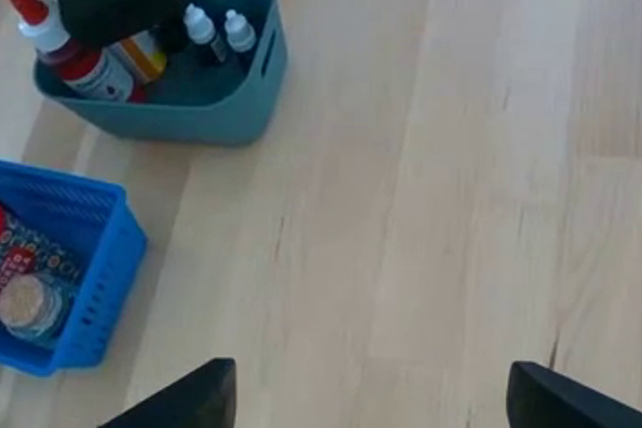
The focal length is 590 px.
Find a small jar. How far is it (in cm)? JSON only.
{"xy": [33, 305], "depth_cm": 31.9}
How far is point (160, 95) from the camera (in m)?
0.418
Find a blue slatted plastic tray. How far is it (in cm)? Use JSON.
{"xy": [69, 205], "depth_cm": 37.4}
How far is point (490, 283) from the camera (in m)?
0.325
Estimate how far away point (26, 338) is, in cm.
32.4
